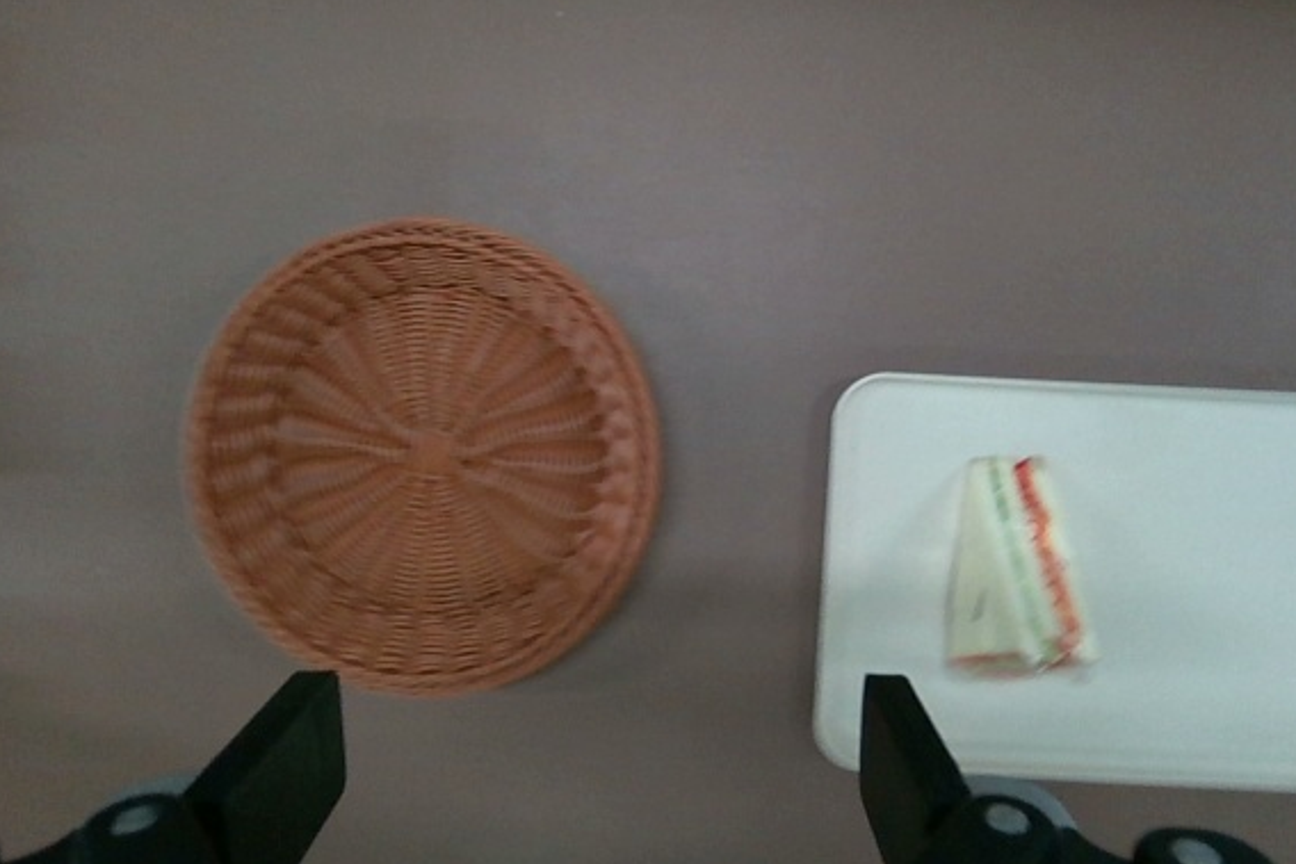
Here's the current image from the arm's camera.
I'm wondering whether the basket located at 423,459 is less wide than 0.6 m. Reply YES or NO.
YES

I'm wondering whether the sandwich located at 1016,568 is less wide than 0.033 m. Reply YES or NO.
NO

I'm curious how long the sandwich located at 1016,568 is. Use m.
0.145

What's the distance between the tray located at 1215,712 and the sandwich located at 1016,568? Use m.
0.184

